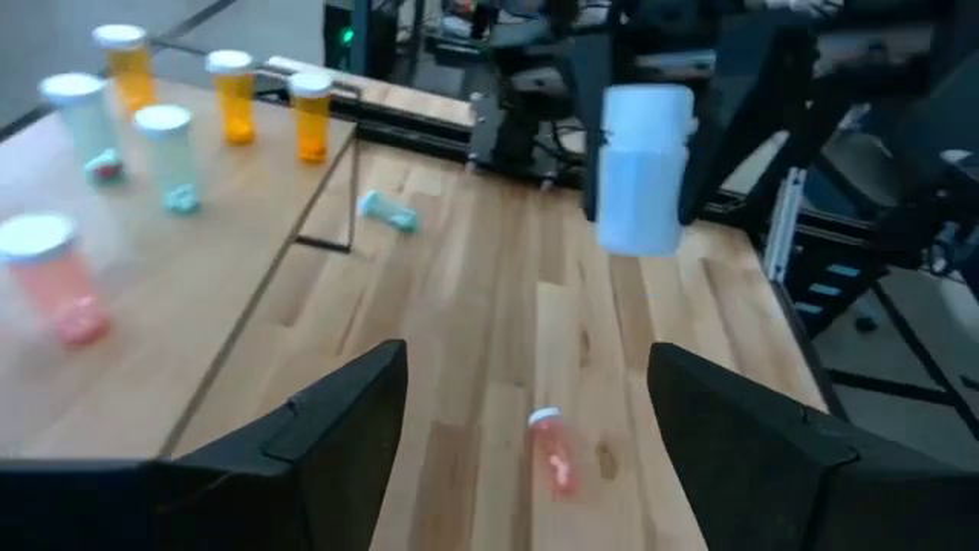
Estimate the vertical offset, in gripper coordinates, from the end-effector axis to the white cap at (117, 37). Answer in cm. The up/down offset of the white cap at (117, 37) from the tool axis, in the tool frame, is 9.6 cm up.
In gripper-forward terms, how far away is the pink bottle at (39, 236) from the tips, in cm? 9.7 cm from the fingertips.
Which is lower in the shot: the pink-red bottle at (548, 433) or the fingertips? In the shot, the pink-red bottle at (548, 433) appears lower than the fingertips.
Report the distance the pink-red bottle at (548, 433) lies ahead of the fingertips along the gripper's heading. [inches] 10.0 in from the fingertips.
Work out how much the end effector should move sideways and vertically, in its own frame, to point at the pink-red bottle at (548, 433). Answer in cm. You'd move 3.6 cm to the right and 21.0 cm down.
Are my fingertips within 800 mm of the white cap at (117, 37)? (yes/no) yes
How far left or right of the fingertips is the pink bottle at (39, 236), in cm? From here, 19.6 cm to the left.
